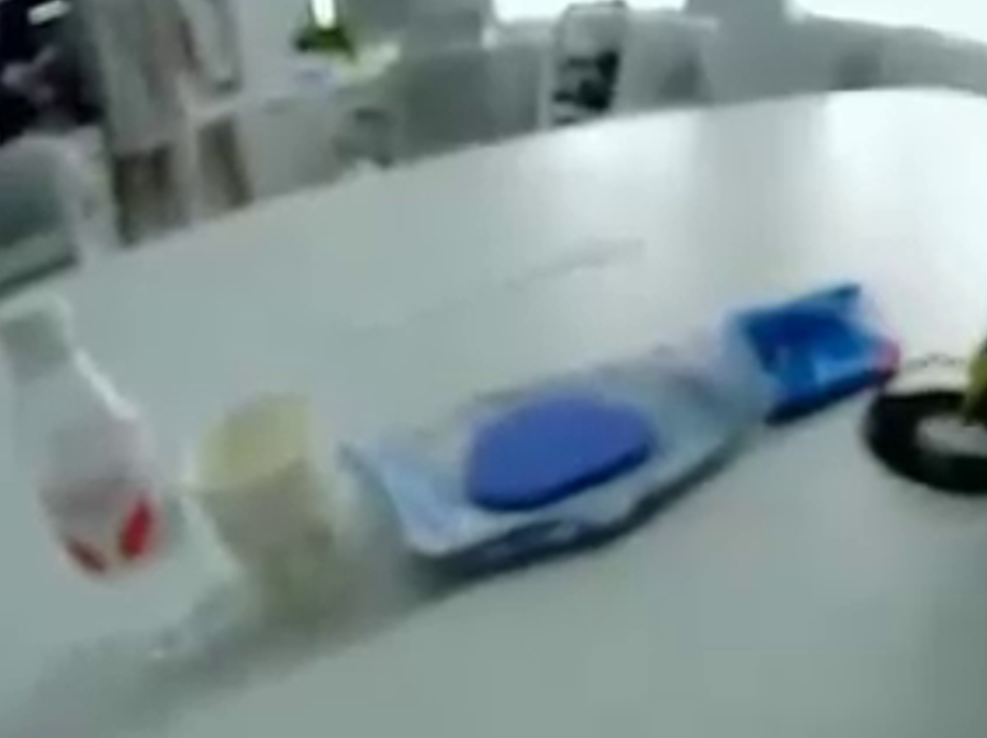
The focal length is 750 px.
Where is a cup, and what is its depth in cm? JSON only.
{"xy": [264, 480], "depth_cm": 28.8}
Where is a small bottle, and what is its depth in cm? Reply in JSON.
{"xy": [85, 445], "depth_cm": 25.2}
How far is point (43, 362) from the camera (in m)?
0.24
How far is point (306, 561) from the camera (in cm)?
32.3
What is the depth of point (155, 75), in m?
2.14
